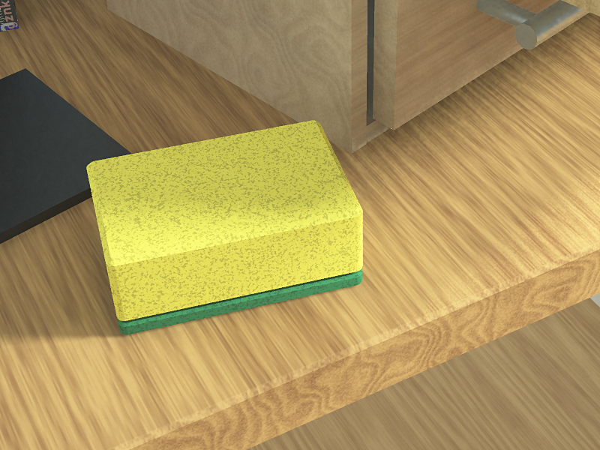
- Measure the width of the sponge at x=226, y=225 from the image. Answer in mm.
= 89
